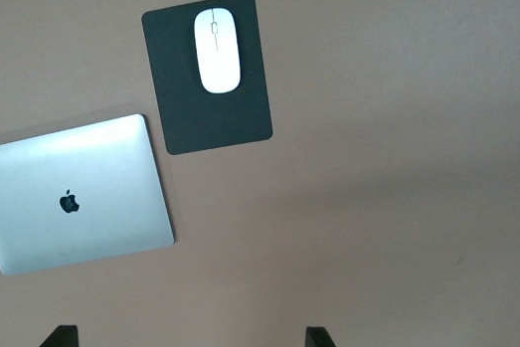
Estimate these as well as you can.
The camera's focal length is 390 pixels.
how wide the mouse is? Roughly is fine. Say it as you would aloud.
fifty-seven millimetres
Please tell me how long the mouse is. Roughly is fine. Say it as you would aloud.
one hundred fourteen millimetres
